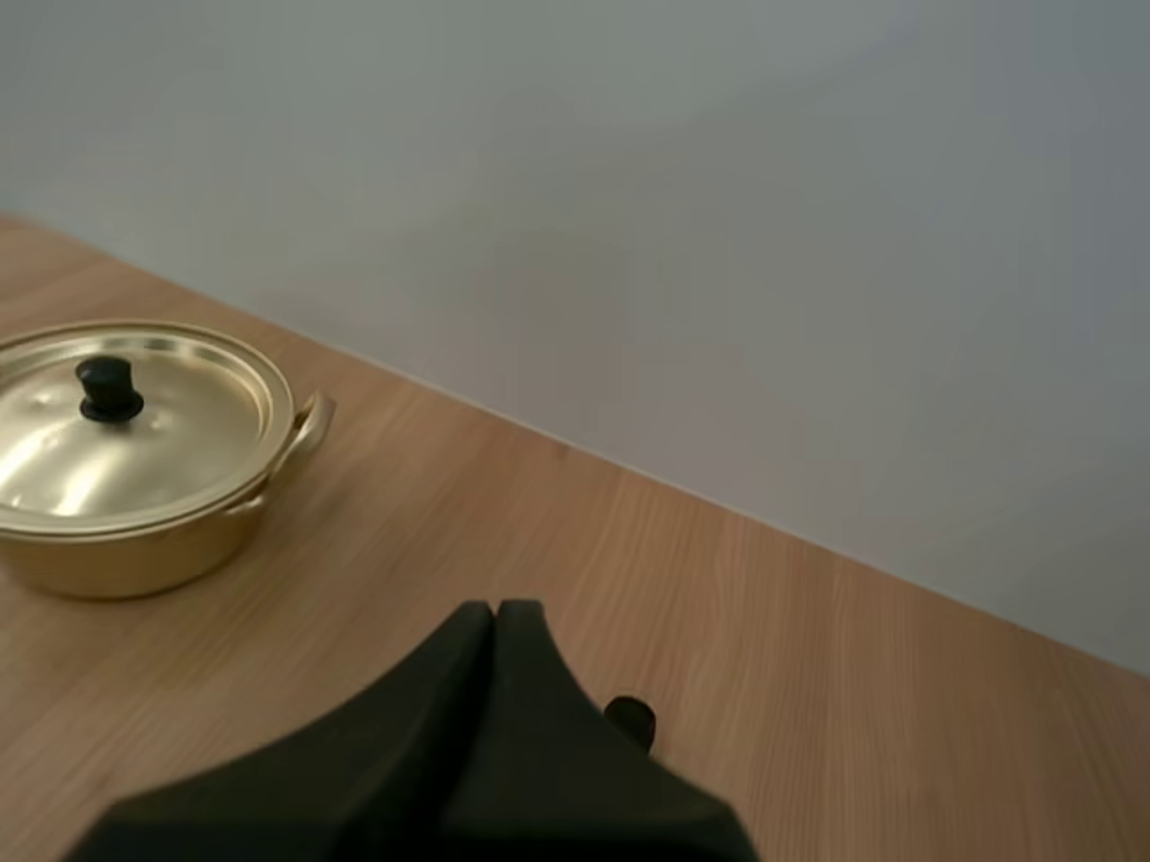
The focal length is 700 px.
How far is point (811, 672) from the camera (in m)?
0.42
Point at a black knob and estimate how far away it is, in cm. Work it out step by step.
Location: (105, 376)
Opposite edges: (105, 356), (114, 422)
Span in the image = sqrt((114 - 105)^2 + (422 - 356)^2) = 67 px
Actual span ≈ 3.2 cm
Depth = focal length * actual span / span in the image = 700 * 3.2 / 67 = 33.4 cm
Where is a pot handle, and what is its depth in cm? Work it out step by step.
Location: (313, 421)
Opposite edges: (247, 513), (331, 398)
Span in the image = sqrt((331 - 247)^2 + (513 - 398)^2) = 142 px
Actual span ≈ 7.0 cm
Depth = focal length * actual span / span in the image = 700 * 7.0 / 142 = 34.5 cm
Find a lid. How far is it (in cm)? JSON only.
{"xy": [133, 422], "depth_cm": 34.6}
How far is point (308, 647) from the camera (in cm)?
35.5
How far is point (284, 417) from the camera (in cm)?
38.0
